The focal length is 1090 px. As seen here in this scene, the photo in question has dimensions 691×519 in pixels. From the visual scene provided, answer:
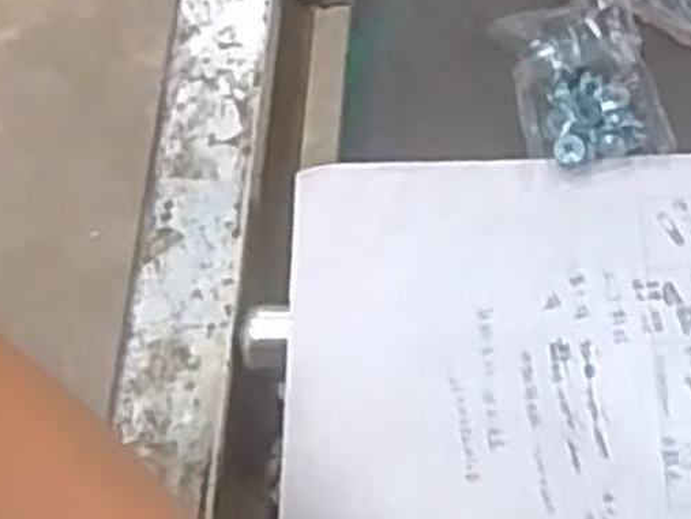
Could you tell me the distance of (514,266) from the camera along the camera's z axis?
48.7cm

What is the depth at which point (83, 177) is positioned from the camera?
157.9 centimetres

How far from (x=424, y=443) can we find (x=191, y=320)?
121mm

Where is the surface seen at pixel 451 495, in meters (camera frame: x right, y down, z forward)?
(0.045, 0.096, 0.461)

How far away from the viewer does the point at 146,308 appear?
518 millimetres

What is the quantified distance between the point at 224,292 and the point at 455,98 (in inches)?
5.47

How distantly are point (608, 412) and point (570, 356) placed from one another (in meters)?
0.03

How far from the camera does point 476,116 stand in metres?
0.51

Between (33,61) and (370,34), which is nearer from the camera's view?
(370,34)

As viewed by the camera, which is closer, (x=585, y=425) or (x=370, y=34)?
(x=585, y=425)

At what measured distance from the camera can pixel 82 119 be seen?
161.0 cm

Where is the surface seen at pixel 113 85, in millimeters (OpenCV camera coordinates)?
(-324, -251, 1614)

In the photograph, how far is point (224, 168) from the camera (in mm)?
538

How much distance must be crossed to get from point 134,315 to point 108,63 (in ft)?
3.88

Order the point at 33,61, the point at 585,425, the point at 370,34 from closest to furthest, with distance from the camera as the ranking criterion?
the point at 585,425 → the point at 370,34 → the point at 33,61

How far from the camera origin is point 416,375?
18.86 inches

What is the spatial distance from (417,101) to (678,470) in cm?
20.7

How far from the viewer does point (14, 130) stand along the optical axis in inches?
63.03

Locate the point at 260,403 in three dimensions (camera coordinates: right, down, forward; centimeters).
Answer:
(-3.5, 6.3, 50.7)

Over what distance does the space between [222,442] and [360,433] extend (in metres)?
0.06

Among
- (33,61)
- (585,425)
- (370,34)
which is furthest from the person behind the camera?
(33,61)

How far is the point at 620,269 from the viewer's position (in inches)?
18.77
